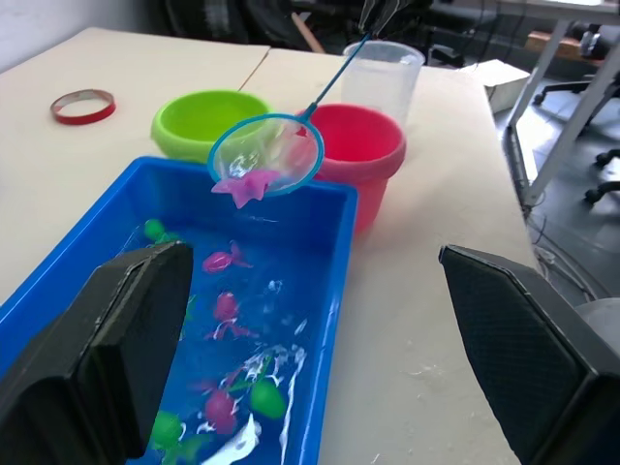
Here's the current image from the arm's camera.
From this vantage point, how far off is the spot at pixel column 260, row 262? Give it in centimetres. Roughly 31.3 centimetres from the viewpoint.
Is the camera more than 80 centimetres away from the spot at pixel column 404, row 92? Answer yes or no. No
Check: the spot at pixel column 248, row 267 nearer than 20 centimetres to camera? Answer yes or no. No
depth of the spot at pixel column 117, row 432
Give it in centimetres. I'd estimate 6.3 centimetres.
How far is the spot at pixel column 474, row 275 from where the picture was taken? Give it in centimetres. Close to 8.3 centimetres.
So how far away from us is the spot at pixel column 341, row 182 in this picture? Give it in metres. The camera is 0.296 metres from the spot at pixel column 341, row 182.
